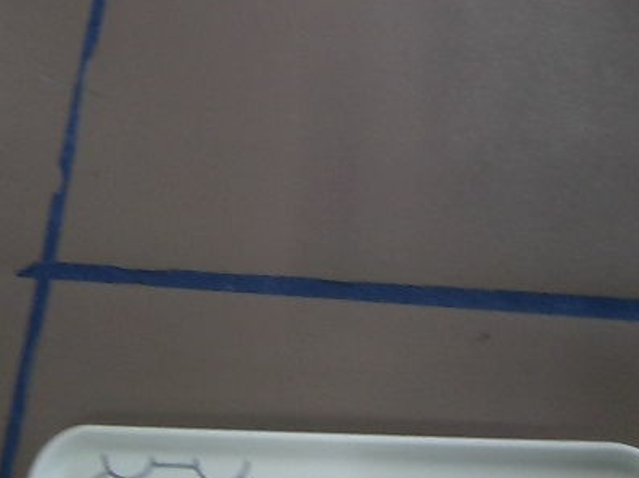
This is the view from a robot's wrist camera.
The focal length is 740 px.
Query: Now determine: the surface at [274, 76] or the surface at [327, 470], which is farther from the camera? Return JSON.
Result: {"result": "surface at [274, 76]"}
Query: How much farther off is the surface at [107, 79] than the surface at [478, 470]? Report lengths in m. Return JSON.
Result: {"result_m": 0.11}
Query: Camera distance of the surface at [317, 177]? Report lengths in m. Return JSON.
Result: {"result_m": 0.39}
